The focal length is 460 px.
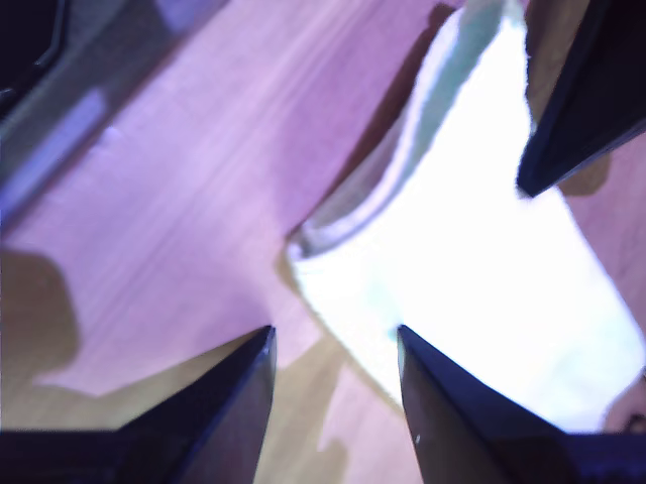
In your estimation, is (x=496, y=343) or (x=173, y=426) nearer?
(x=173, y=426)

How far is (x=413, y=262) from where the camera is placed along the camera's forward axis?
158mm

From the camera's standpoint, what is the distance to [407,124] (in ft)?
0.48

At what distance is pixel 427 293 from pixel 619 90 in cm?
9.9

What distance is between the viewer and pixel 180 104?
109mm

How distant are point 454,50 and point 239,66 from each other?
0.07 meters

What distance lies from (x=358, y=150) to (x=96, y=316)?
8.9 cm

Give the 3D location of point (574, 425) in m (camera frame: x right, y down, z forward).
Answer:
(0.135, 0.100, 0.253)

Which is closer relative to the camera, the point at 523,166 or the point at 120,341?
the point at 120,341

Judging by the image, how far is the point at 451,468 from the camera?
9.0cm

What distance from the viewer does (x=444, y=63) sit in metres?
0.15

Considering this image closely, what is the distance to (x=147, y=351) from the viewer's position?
0.11 m

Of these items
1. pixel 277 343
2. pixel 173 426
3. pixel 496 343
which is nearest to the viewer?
pixel 173 426

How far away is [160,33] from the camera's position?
0.10 metres

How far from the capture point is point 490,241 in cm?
18.2

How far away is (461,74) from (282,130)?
6.4 cm

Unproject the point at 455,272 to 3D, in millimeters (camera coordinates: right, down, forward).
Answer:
(48, 11, 173)

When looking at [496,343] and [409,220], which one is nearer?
[409,220]

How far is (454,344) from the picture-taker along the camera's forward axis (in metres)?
0.18

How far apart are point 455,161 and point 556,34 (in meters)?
0.10

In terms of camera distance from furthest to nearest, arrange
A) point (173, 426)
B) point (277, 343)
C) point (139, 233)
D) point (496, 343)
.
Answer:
point (496, 343), point (277, 343), point (139, 233), point (173, 426)

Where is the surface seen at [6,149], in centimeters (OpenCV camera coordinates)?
(-6.4, -1.9, 9.0)
